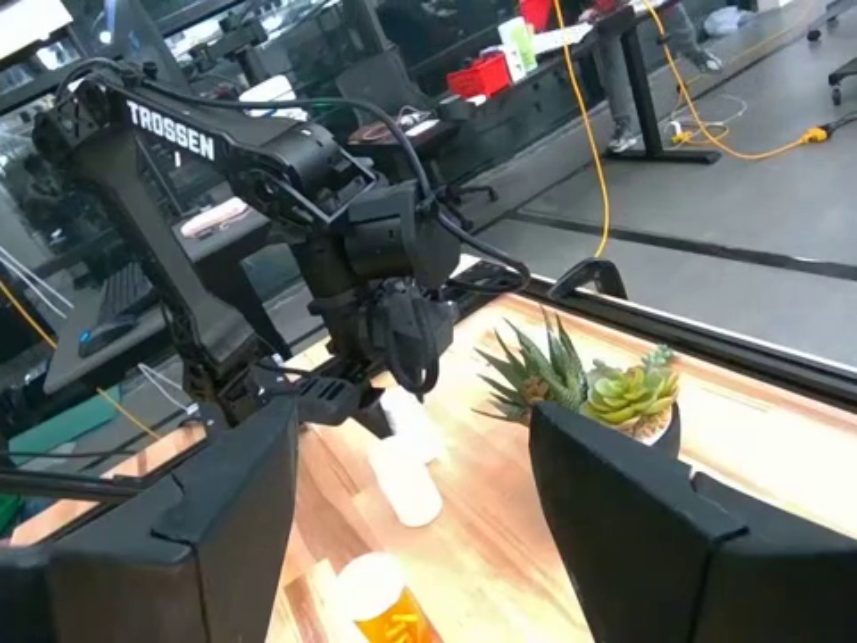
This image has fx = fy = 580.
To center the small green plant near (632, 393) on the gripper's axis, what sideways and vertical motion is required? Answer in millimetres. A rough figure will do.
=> 170 millimetres to the right / 130 millimetres down
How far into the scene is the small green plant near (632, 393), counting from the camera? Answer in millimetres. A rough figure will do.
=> 395 millimetres
